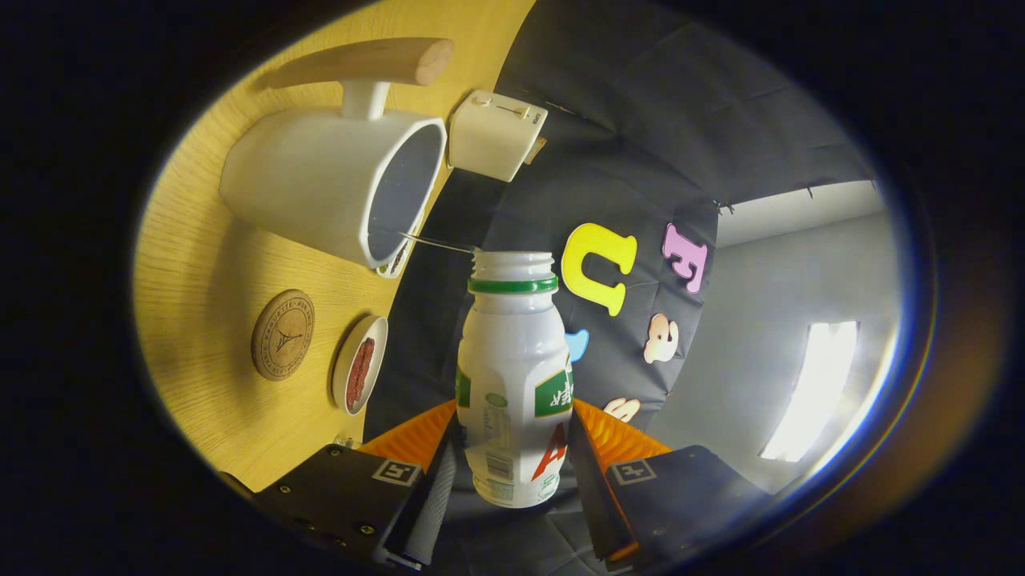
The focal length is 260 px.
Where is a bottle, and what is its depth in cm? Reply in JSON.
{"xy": [514, 373], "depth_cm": 9.8}
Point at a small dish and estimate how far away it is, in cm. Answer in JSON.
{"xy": [368, 326], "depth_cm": 33.3}
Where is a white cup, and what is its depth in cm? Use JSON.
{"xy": [329, 174], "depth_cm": 5.8}
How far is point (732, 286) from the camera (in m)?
1.642
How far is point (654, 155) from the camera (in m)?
1.067
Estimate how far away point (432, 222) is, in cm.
77.1
